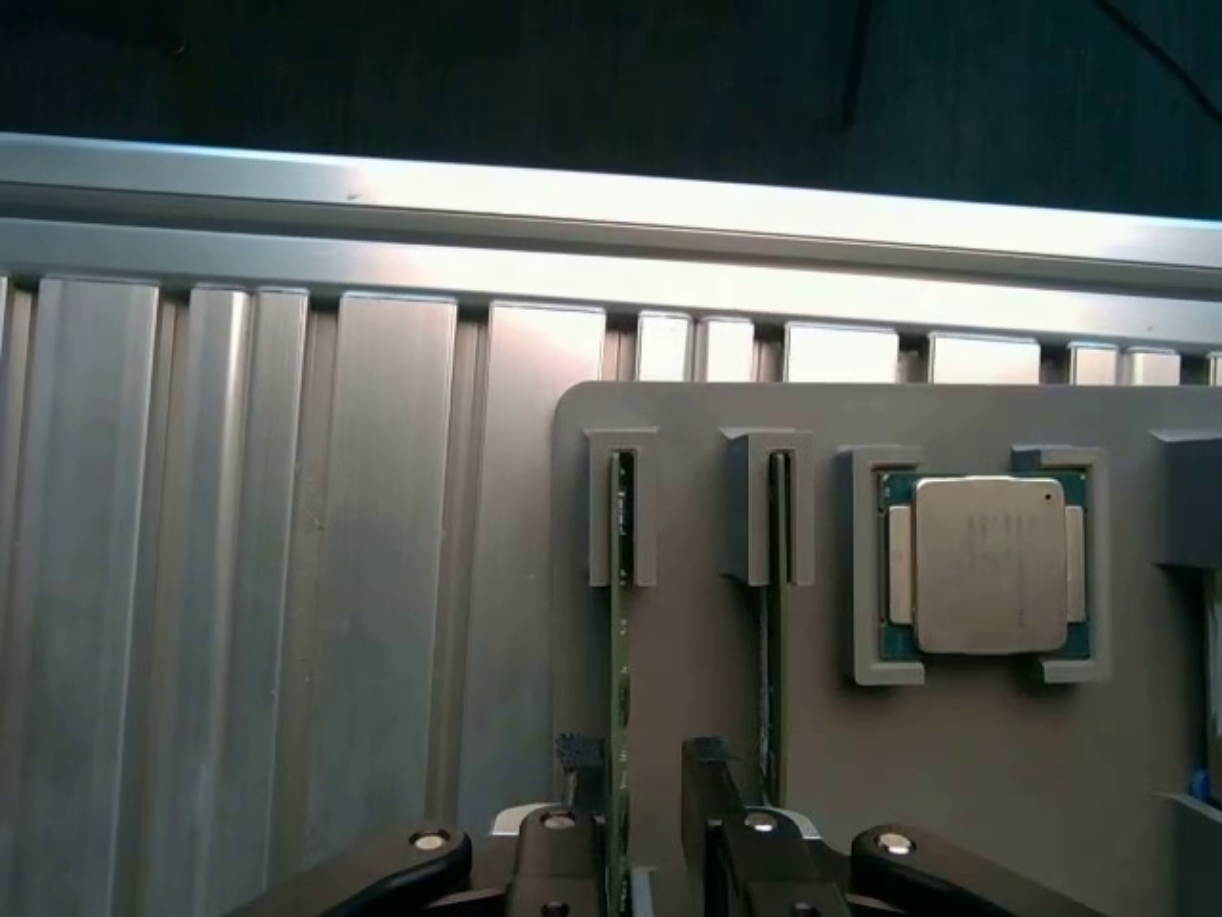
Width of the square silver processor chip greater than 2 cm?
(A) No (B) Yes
(B)
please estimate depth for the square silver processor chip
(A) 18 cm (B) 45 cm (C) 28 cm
(A)
